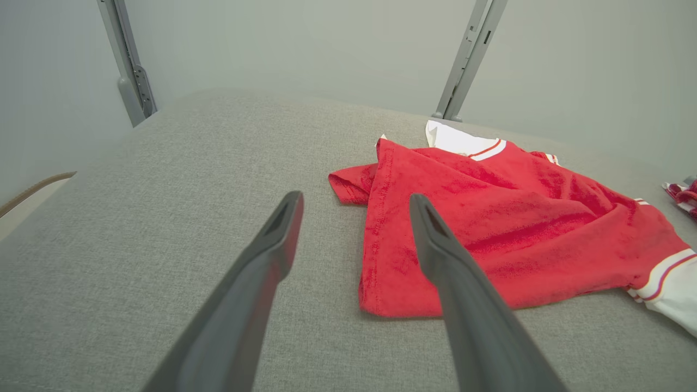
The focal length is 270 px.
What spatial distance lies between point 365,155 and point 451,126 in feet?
0.757

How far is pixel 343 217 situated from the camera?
275 mm

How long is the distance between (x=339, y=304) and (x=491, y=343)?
178 millimetres

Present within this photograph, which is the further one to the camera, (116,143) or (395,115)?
(395,115)

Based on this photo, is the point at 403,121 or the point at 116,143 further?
the point at 403,121

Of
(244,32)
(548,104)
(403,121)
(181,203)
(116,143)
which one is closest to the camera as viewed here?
(181,203)

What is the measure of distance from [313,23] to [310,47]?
64mm

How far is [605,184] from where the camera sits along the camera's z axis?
0.411 meters

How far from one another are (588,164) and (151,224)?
26.23 inches

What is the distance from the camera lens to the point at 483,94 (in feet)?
2.780

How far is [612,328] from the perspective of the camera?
23.4 cm

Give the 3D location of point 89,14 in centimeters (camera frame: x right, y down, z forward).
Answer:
(-60.0, -39.9, 57.3)

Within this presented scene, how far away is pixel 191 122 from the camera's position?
0.378m

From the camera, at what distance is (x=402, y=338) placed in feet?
0.680

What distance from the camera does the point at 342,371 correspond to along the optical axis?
18.9cm

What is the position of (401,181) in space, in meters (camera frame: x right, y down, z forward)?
(0.055, -0.006, 0.272)

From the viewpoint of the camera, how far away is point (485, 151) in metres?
0.361

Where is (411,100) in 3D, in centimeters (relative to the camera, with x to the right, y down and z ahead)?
(21.2, -28.4, 87.3)

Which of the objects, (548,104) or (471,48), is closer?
(471,48)

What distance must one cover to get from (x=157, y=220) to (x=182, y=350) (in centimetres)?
24.0

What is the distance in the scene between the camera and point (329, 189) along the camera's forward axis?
301 millimetres

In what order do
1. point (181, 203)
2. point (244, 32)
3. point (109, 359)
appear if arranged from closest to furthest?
point (109, 359), point (181, 203), point (244, 32)

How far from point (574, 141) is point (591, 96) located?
0.545ft
